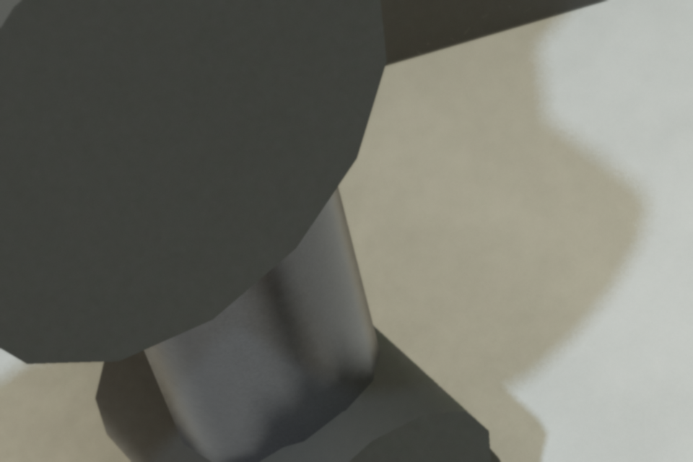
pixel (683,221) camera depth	727 millimeters.
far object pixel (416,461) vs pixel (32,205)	Pixel (416,461).
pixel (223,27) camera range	281 millimeters.
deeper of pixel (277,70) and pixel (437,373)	Pixel (437,373).
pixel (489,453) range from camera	572 millimeters.
